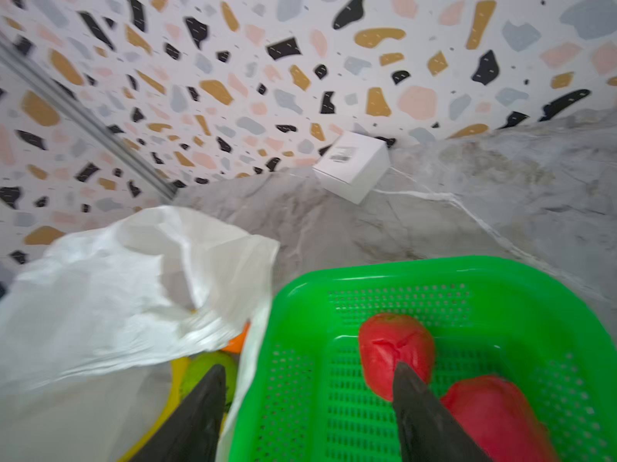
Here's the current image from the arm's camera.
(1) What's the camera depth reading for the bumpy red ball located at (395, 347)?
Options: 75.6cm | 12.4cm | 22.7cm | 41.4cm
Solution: 22.7cm
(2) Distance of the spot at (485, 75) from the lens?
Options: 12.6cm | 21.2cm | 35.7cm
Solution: 35.7cm
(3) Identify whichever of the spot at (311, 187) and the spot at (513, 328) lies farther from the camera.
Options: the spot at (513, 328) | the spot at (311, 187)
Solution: the spot at (311, 187)
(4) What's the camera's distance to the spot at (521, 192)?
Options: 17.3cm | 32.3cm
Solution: 32.3cm
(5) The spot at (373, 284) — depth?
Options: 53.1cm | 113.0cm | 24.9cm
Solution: 24.9cm
